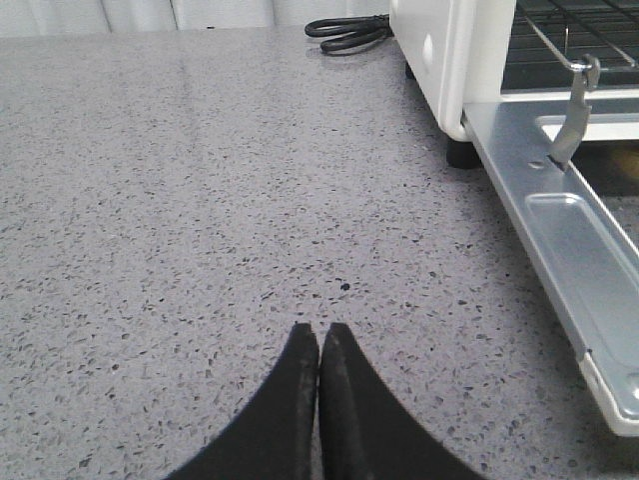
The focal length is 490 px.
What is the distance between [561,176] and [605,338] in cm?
7.6

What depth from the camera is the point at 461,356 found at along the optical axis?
0.17m

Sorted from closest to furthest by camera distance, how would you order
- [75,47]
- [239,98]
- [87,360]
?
[87,360], [239,98], [75,47]

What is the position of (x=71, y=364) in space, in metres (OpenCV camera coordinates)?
(-0.087, 0.051, 0.174)

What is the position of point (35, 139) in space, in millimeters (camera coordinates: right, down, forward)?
(-190, -54, 332)

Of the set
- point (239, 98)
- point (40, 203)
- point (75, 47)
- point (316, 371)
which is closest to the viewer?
point (316, 371)

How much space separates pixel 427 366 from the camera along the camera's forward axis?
166 millimetres

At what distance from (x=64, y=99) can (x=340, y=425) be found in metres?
0.40

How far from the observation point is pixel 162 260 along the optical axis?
0.22 m

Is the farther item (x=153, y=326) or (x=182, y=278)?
(x=182, y=278)

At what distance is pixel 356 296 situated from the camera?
19.4 cm

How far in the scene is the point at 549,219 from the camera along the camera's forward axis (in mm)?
165

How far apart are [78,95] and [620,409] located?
0.41 meters

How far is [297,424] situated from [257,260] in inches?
5.74

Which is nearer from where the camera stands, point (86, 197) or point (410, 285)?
point (410, 285)

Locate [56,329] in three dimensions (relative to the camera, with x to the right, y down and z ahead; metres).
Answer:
(-0.100, 0.042, 0.189)

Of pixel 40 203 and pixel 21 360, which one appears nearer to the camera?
pixel 21 360

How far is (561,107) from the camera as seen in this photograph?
0.23 meters

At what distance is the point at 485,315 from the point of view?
0.18 m

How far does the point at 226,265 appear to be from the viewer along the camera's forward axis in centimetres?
21.4

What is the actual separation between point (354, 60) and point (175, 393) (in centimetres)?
34.6

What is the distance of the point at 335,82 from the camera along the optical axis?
394 mm
